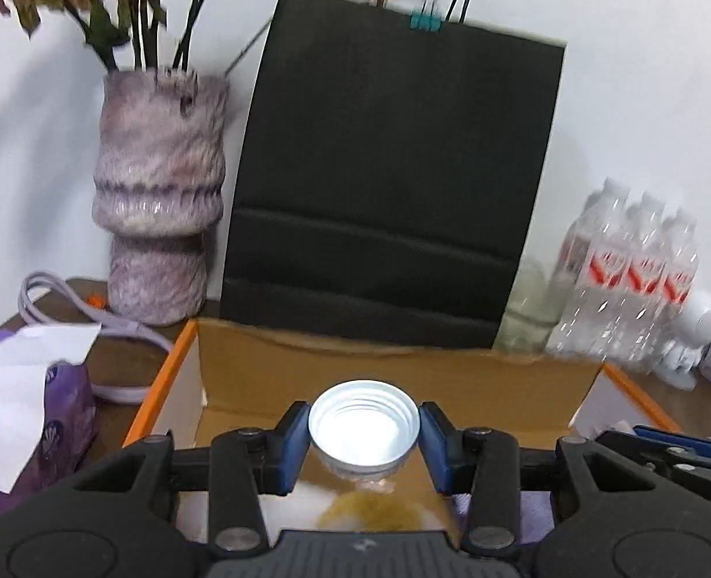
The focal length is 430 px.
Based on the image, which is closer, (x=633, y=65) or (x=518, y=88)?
(x=518, y=88)

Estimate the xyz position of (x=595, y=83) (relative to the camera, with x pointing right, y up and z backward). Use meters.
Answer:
(0.278, 0.244, -0.410)

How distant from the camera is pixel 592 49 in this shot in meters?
0.40

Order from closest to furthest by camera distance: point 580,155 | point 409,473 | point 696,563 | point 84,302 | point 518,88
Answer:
point 696,563, point 409,473, point 518,88, point 84,302, point 580,155

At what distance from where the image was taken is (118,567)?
45mm

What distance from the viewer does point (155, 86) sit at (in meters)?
0.30

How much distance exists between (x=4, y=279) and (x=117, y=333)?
0.34m

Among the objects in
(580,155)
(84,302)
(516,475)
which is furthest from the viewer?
(580,155)

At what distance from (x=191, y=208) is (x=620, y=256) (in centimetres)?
45.3

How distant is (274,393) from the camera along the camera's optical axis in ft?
0.97

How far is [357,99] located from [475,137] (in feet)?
0.34

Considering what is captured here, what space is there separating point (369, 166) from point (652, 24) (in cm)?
43.3

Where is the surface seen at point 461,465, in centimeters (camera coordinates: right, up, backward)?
(2.6, -4.4, -9.9)

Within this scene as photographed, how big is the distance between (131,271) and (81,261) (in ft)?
0.60

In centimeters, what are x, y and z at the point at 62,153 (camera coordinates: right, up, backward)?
(-37.0, 17.5, -43.7)

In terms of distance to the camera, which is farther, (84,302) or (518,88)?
(84,302)

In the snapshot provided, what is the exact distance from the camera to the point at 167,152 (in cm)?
32.9

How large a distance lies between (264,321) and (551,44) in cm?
35.1

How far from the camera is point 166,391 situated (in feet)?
0.67

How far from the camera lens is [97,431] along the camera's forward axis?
0.803ft

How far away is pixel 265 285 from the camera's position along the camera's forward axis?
0.38m

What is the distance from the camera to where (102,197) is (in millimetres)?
343

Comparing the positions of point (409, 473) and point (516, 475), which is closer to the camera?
point (516, 475)
